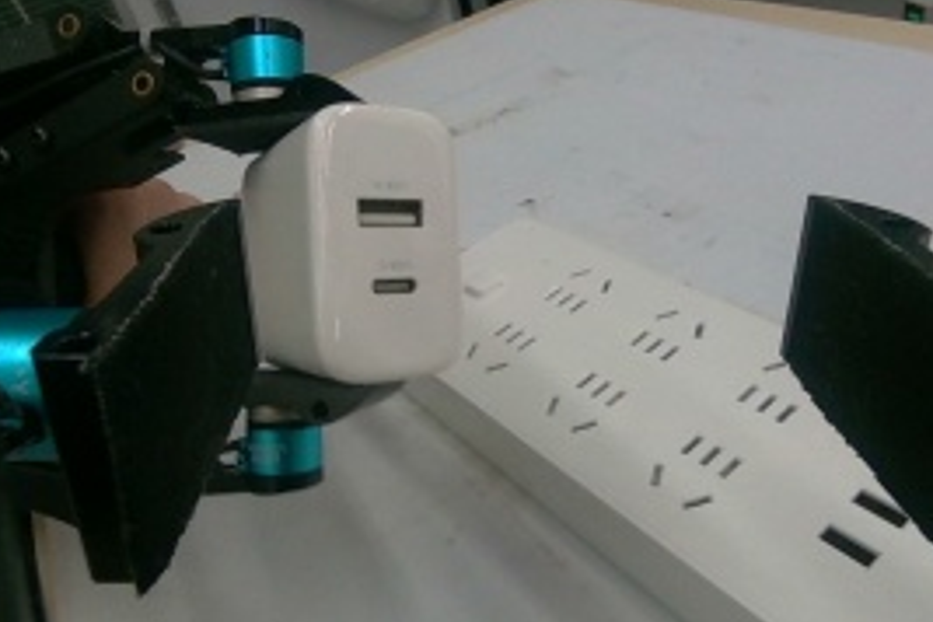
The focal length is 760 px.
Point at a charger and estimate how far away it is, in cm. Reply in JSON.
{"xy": [358, 242], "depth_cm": 12.8}
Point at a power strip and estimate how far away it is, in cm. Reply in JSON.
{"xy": [700, 459], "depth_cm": 20.8}
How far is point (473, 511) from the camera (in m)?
0.249
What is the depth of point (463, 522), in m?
0.246
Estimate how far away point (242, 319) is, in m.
0.110
